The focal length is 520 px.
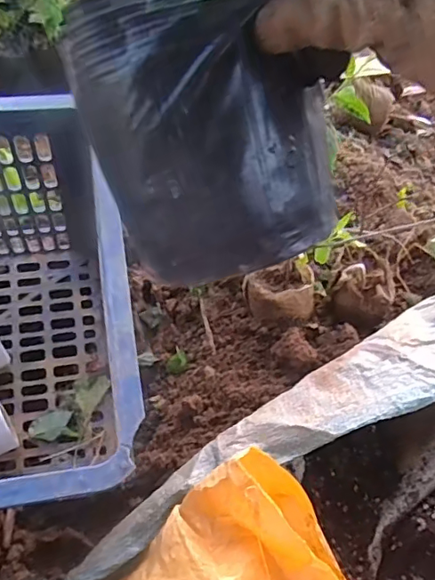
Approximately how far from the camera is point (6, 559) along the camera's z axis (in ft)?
1.698

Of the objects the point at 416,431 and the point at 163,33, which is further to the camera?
the point at 416,431

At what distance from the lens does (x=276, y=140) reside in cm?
23.1

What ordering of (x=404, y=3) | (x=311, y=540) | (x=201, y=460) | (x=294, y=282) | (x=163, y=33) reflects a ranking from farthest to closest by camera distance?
1. (x=294, y=282)
2. (x=201, y=460)
3. (x=311, y=540)
4. (x=163, y=33)
5. (x=404, y=3)

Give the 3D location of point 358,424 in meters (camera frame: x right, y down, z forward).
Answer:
(0.143, 0.136, 0.528)

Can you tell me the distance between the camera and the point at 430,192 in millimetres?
897

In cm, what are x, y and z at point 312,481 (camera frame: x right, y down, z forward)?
(10.5, 21.2, 57.5)

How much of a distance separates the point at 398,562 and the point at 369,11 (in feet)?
1.772

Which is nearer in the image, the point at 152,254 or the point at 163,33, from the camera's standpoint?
the point at 163,33

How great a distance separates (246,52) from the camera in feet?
0.706

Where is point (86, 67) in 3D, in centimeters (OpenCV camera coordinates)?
(-5.6, -9.5, 22.6)

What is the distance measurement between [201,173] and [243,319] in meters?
0.485

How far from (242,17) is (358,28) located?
0.148 ft

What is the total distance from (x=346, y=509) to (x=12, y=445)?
370mm

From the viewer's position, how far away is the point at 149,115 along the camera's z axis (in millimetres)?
222

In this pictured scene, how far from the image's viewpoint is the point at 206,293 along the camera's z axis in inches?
28.33

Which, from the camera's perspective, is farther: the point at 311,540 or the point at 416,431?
the point at 416,431

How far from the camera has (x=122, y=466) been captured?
35.3 cm

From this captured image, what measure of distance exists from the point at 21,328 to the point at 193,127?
0.492m

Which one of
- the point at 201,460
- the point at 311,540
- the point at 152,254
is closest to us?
the point at 152,254

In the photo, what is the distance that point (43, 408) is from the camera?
602 mm

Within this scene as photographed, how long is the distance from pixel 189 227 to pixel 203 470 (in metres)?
0.348

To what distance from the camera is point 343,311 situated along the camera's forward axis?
2.319ft
